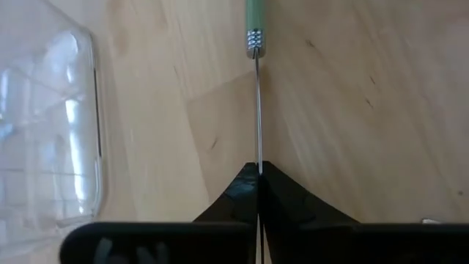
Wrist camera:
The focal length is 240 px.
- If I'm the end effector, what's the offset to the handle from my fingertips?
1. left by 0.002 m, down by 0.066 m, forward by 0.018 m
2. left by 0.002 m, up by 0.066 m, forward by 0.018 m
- 2.
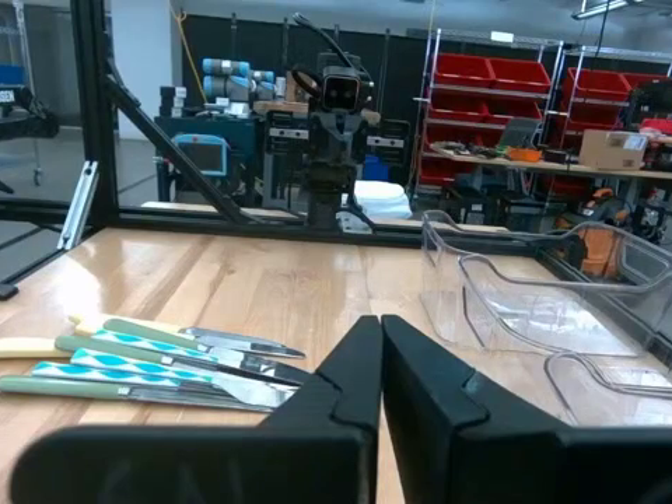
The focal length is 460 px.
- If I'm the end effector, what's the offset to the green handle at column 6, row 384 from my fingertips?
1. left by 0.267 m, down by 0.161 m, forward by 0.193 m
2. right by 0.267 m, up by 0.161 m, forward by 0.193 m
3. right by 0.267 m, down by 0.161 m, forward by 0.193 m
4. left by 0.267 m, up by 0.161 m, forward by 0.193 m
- 1.
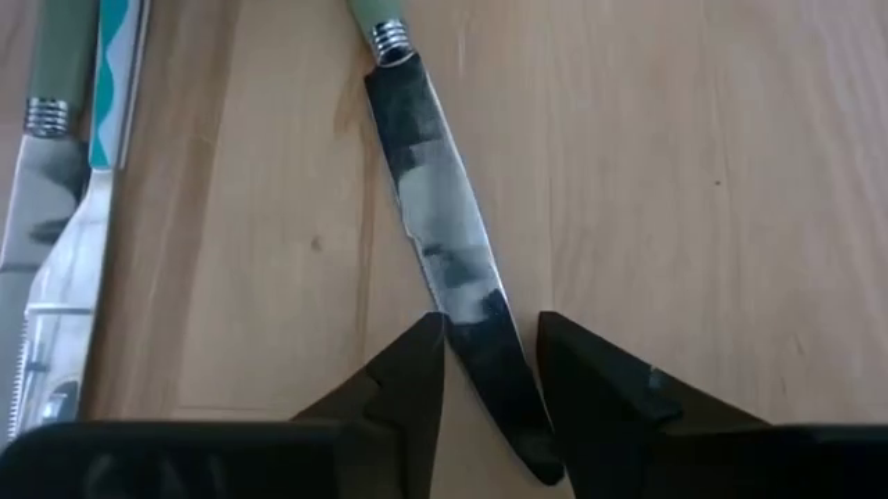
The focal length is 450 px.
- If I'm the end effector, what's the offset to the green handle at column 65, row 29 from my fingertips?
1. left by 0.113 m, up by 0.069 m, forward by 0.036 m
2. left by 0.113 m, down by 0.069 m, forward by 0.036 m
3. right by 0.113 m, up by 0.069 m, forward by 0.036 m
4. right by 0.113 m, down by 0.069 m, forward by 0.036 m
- 1.
